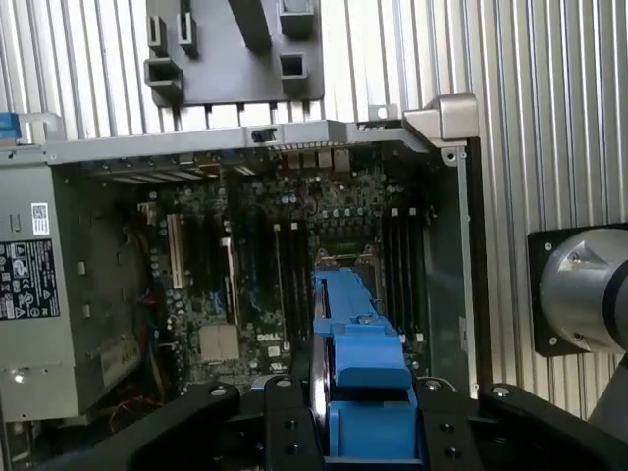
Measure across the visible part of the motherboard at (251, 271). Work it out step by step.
Actual size ~ 32.1 cm
Opposite edges: (153, 279), (423, 259)
Size in the image = sqrt((423 - 153)**2 + (279 - 259)**2) = 271 px
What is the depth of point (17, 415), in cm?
31.9
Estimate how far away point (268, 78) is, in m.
0.457
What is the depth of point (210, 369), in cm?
46.5
